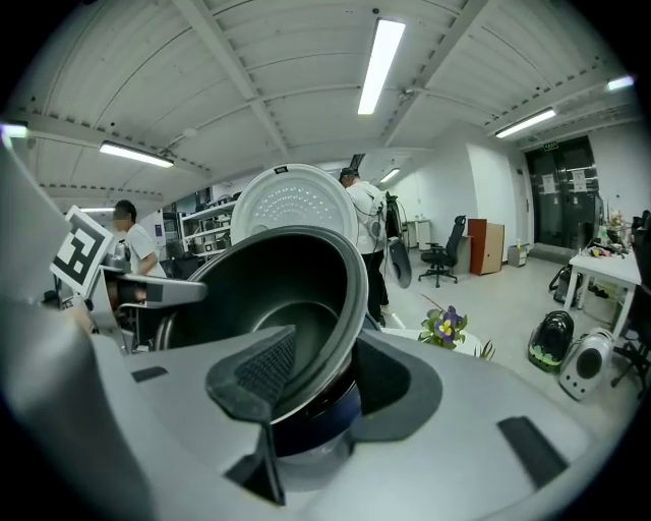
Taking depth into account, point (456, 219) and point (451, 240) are 0.4m apart.
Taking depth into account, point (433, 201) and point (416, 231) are 0.9m apart.
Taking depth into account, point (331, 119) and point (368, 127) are 0.8m apart.
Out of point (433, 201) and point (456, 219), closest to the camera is point (456, 219).
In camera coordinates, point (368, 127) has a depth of 2.3m.
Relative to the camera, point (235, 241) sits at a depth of 0.3m.
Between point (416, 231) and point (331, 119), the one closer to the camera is point (331, 119).
